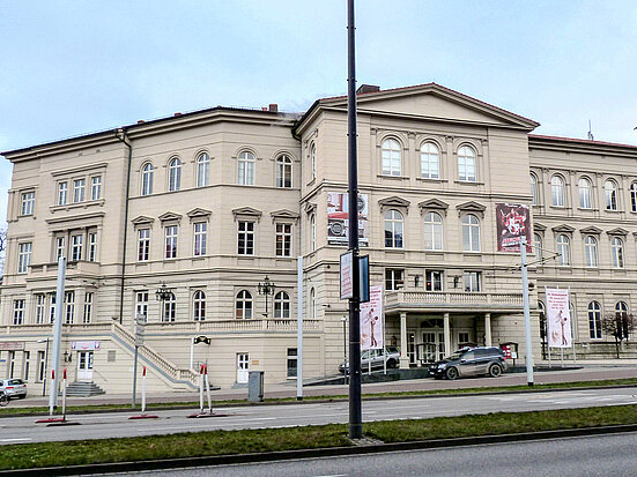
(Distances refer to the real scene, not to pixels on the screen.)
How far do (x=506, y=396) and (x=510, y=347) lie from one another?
67.5ft

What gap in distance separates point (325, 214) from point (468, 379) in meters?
14.2

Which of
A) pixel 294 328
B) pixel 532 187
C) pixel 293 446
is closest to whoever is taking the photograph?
pixel 293 446

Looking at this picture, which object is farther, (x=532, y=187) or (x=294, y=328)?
(x=532, y=187)

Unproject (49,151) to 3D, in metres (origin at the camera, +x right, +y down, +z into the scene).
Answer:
(-21.23, -6.85, 55.36)

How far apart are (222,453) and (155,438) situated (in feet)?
8.95

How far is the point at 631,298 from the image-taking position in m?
54.2

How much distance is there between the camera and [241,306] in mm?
47409

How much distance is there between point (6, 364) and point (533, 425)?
4118cm

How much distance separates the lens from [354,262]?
13411 millimetres

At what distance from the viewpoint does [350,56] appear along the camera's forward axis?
14.2 m

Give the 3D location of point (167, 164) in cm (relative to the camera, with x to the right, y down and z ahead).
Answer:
(-1106, -542, 5083)

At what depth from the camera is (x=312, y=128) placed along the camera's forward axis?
4772 cm

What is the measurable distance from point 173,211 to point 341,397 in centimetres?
2621

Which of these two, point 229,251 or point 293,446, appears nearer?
point 293,446

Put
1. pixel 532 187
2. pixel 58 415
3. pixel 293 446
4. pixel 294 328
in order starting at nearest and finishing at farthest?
pixel 293 446
pixel 58 415
pixel 294 328
pixel 532 187

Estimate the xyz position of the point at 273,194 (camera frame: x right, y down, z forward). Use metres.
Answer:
(-3.20, -3.14, 49.17)

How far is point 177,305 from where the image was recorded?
48.0 m

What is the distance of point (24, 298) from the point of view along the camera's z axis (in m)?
53.3

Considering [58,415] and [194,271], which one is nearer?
[58,415]

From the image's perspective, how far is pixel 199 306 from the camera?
47666 millimetres

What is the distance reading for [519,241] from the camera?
156ft

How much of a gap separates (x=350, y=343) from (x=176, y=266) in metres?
37.1
